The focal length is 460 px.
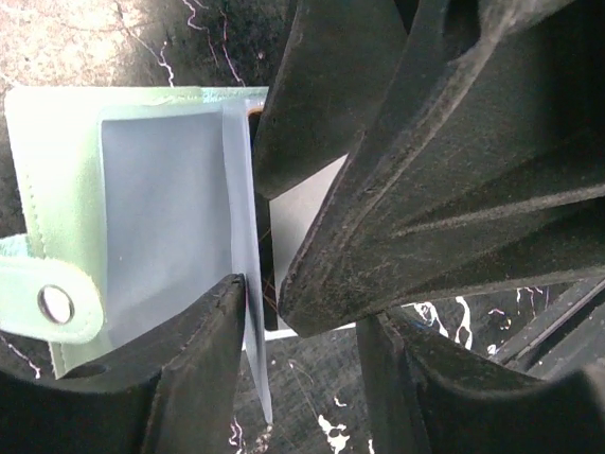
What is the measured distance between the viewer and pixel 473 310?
258 millimetres

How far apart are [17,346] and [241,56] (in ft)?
0.429

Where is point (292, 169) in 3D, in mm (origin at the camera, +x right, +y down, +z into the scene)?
(-3, -19, 154)

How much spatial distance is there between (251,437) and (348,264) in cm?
14.7

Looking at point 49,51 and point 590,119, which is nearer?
point 590,119

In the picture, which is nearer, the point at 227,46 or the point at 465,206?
the point at 465,206

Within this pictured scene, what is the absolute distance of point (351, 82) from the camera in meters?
0.139

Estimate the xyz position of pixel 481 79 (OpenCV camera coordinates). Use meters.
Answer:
(0.027, -0.022, 0.069)

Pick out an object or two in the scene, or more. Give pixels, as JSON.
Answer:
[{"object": "clear inner panel", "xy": [166, 216]}]

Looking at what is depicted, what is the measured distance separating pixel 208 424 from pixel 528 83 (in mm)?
81

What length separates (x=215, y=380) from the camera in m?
0.093

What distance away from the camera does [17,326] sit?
11.9 cm

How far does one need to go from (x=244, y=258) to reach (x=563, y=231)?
0.290 feet

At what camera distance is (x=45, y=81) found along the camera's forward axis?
5.78 inches

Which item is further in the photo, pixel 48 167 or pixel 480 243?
pixel 48 167

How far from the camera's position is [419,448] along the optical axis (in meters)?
0.060

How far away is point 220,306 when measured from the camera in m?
0.113

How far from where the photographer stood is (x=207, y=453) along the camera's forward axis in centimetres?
8.6
